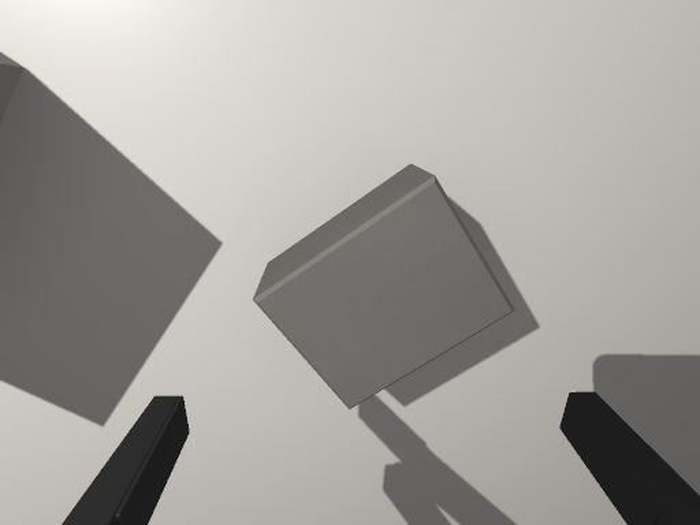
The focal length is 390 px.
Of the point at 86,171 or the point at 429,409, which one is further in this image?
the point at 429,409

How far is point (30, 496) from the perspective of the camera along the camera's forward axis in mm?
180

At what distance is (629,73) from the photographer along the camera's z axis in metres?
0.132

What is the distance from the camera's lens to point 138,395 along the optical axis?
0.165 m

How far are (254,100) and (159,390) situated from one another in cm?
12.4

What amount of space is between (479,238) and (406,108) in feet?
0.183

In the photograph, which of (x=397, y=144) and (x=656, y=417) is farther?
(x=656, y=417)

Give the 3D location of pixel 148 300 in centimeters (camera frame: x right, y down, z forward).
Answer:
(-7.8, 1.5, 15.0)

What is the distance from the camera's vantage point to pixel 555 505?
20.3cm

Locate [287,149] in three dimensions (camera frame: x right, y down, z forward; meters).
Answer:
(-0.022, -0.039, 0.134)

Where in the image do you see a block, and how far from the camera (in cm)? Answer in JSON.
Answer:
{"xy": [382, 287], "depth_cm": 11.6}

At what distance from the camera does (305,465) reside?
0.601 feet

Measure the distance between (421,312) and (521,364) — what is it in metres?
0.080

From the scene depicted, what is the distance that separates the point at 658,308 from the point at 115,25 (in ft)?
0.750

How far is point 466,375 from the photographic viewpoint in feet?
0.561

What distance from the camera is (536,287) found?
158 mm

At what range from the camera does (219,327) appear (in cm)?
15.6

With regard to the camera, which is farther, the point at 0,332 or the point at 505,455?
the point at 505,455
